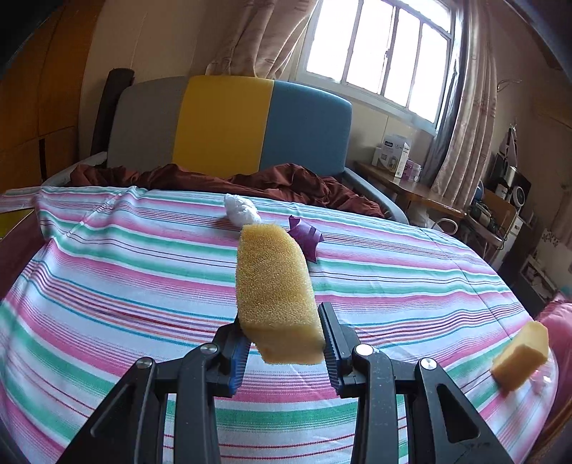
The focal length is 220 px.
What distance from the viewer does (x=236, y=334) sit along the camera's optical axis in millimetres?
90

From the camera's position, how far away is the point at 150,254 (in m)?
0.213

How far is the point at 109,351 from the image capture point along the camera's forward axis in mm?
111

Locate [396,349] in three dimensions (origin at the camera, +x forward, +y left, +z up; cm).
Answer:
(17.5, -10.7, -9.5)

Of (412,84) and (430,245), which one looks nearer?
(430,245)

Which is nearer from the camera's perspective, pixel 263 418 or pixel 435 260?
pixel 263 418

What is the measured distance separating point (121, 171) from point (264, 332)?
1.932ft

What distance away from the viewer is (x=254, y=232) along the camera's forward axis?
12.0 centimetres

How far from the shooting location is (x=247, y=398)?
0.390 ft

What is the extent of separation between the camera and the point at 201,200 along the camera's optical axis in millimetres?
357

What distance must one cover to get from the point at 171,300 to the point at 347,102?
3.509ft

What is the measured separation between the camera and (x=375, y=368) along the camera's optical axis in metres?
0.065

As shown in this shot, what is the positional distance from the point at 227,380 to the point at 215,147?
90.6 cm

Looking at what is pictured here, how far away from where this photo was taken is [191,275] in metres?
0.207

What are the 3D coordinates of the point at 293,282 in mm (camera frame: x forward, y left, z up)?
(97, -4, -15)

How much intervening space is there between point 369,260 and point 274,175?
0.351 m

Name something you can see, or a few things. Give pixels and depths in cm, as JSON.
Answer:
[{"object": "maroon blanket", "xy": [268, 182], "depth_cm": 53.2}, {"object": "cluttered side table", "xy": [411, 189], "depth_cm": 86.1}, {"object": "striped sheet", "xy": [107, 278], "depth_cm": 16.5}, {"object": "yellow sponge", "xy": [274, 293], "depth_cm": 9.4}, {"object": "white wad", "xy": [241, 211], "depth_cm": 29.2}]

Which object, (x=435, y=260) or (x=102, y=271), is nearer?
(x=102, y=271)
